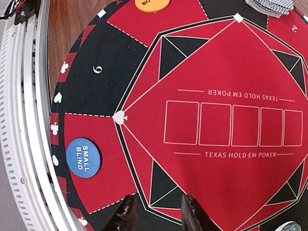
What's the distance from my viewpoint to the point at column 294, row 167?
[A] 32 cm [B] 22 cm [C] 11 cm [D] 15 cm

D

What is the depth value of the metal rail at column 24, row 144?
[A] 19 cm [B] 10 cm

A

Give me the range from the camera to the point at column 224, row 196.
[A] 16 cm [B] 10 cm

A

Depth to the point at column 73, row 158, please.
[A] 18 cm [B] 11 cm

A

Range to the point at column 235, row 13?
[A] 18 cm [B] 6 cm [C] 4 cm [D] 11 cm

A

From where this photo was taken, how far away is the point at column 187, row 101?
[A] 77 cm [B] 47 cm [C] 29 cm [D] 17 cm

D

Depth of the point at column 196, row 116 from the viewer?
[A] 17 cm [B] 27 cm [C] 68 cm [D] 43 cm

A

